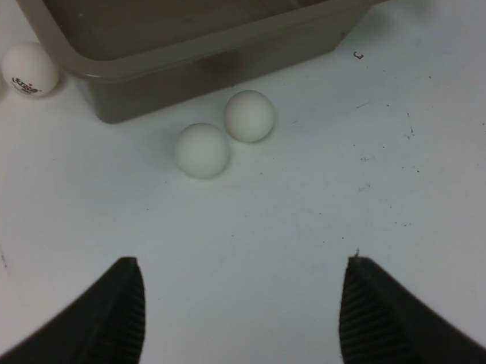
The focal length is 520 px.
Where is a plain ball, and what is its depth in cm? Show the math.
Pixel: (202, 145)
Edge pixels: (175, 151), (230, 151)
Span in the image = 230 - 175 = 55 px
True span ≈ 4.1 cm
Distance from the camera = focal length × true span / span in the image = 520 × 4.1 / 55 = 38.8 cm
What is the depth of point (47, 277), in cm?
32.4
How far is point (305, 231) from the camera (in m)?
0.39
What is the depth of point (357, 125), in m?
0.47
